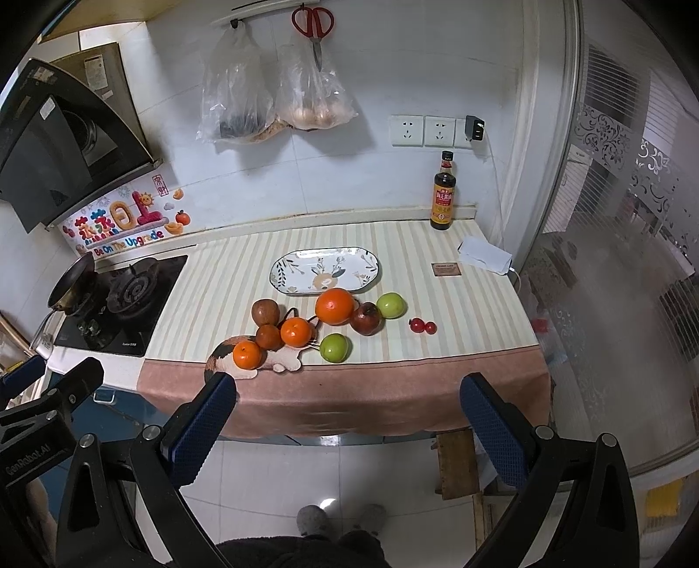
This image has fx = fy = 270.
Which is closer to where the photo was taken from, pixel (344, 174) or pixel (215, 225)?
pixel (344, 174)
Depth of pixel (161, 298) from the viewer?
27.3 inches
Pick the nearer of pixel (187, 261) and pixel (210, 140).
pixel (210, 140)
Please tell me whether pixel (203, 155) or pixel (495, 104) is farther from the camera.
pixel (203, 155)
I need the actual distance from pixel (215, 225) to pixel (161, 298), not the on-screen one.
12.0 inches
